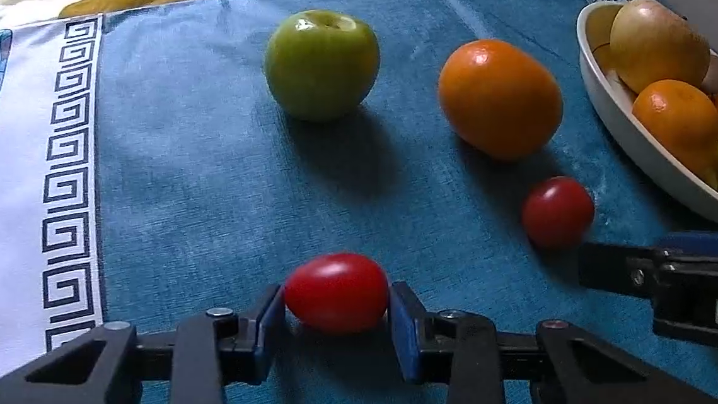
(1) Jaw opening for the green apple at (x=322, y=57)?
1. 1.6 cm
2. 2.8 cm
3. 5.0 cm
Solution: 3.
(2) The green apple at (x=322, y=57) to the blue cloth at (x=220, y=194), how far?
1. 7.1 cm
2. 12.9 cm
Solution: 1.
